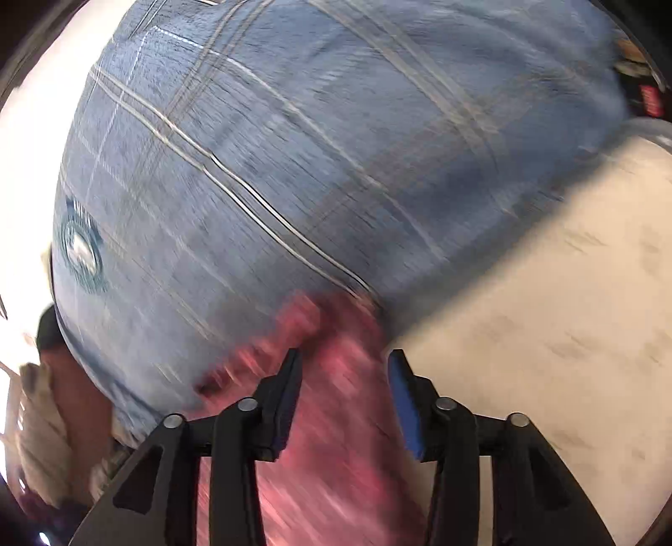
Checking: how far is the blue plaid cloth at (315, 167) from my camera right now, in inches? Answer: Looks like 6.6 in.
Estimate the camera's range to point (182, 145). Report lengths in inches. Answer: Close to 6.2 in.
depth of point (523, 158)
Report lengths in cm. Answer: Looks like 14.6 cm.
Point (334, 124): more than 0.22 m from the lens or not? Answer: No
